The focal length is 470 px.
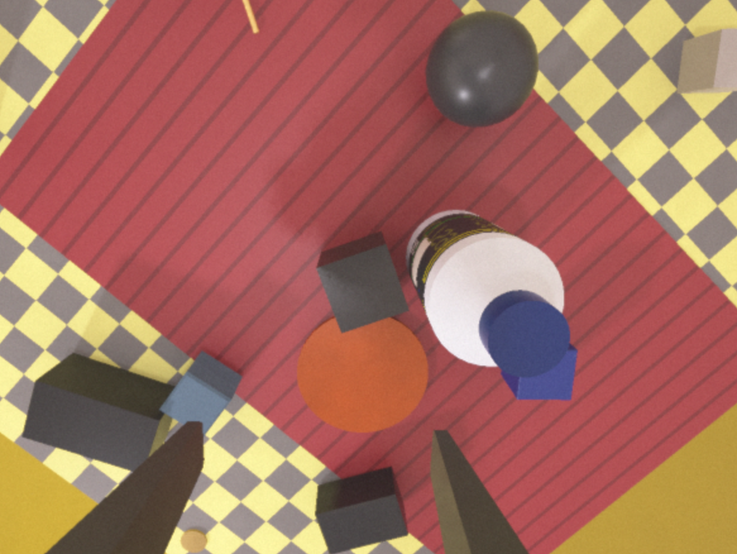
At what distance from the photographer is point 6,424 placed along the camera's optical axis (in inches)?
12.60

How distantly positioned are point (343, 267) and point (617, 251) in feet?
0.583

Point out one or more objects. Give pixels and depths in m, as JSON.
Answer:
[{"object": "cube", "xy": [202, 392], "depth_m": 0.282}, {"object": "ball", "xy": [482, 68], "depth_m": 0.215}, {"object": "bottle", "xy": [488, 294], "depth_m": 0.186}, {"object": "block", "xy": [360, 282], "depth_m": 0.258}, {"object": "coaster", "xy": [363, 375], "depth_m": 0.313}]

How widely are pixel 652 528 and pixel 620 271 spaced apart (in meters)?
1.104

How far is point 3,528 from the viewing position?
1059 millimetres

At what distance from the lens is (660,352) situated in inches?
12.61

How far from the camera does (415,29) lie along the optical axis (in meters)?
0.260

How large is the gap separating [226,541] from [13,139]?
0.310 metres

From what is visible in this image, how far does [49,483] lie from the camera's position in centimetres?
103.2

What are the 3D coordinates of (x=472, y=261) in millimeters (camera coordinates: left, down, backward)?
(-44, -7, -198)

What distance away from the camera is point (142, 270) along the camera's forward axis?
11.53 inches

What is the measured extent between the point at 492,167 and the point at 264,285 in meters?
0.160

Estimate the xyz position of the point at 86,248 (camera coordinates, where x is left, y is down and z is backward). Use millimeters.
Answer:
(178, -18, -288)

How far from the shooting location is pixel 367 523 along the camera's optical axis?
0.313 m

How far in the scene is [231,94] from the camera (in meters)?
0.266

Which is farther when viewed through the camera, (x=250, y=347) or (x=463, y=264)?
(x=250, y=347)

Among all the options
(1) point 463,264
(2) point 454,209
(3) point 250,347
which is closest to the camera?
(1) point 463,264

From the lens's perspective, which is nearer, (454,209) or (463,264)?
(463,264)
